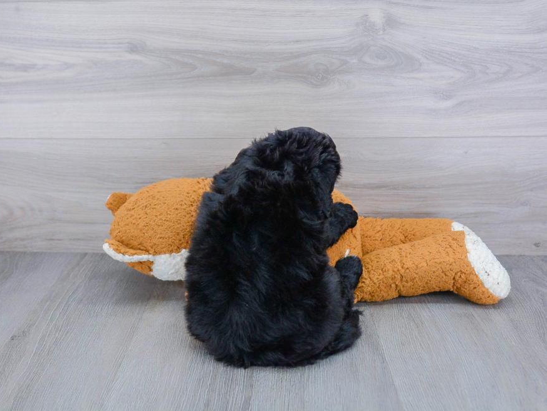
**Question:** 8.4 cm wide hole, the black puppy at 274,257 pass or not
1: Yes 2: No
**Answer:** 2: No

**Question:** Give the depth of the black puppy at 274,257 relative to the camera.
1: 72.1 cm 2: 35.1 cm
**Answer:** 1: 72.1 cm

